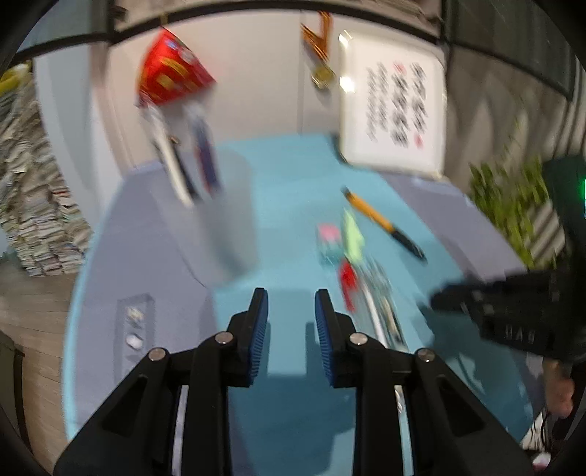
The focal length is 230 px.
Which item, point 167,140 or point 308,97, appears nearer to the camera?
point 167,140

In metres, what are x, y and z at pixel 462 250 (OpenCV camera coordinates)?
(0.206, 0.014, 0.219)

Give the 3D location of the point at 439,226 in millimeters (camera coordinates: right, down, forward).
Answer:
(187, -16, 247)

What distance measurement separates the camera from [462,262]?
8.10 inches

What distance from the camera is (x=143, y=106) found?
0.390 meters

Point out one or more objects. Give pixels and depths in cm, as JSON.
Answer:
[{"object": "frosted cup", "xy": [227, 216], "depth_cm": 13.9}, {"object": "orange-and-black pencil", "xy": [381, 223], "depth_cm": 24.1}]

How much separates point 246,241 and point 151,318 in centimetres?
11.1

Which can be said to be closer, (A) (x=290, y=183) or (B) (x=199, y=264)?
(B) (x=199, y=264)

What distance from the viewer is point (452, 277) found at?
0.633 ft

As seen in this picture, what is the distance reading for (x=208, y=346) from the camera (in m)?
0.071

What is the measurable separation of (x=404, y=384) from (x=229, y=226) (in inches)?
5.24

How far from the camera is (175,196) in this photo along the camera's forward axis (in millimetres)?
147

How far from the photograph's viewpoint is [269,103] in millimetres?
531

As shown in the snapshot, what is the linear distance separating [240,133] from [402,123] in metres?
0.442

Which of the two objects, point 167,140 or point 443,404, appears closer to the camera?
point 443,404

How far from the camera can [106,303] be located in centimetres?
15.9

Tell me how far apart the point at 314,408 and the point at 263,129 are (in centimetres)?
63.8

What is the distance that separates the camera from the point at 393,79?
0.893 ft
